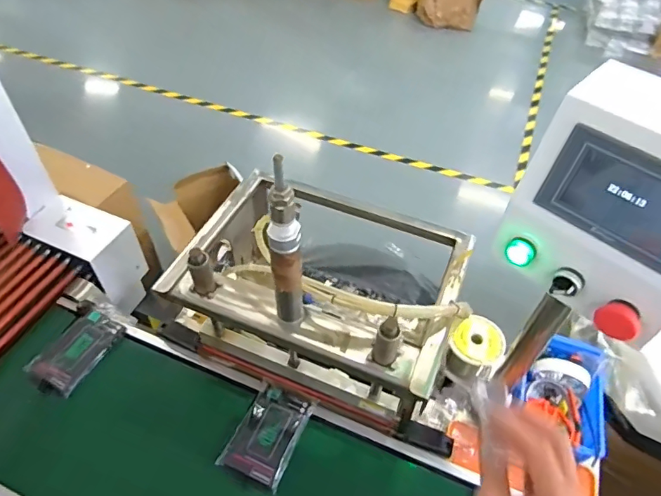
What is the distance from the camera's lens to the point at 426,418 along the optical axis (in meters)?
0.82

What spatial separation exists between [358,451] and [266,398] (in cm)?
18.1

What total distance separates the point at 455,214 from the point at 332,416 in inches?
64.35

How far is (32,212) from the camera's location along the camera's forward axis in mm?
942

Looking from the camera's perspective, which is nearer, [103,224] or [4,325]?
[4,325]

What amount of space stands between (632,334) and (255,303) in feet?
1.40

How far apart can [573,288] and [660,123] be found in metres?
0.17

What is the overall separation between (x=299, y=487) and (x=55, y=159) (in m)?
1.16

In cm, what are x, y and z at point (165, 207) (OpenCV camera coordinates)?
(-61.7, -15.1, 176.1)

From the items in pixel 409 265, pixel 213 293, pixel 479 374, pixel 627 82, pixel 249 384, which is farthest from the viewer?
pixel 409 265

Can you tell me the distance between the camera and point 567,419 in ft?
2.54

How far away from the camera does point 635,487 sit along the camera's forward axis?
1.24 metres

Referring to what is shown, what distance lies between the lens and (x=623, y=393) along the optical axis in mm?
991

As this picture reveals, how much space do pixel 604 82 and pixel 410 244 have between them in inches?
58.36

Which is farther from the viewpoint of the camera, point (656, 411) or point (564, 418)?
point (656, 411)

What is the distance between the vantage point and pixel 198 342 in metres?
0.77

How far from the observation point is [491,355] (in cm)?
80.4

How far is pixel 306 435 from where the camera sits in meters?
0.78

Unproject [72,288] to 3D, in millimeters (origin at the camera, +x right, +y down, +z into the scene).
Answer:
(-484, 76, 882)

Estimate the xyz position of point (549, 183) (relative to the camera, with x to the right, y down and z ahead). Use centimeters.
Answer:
(21.0, -6.2, 45.1)

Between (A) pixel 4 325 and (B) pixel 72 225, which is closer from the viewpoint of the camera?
(A) pixel 4 325

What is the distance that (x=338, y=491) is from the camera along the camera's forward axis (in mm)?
754

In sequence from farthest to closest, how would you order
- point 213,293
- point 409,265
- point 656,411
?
point 409,265 > point 656,411 > point 213,293
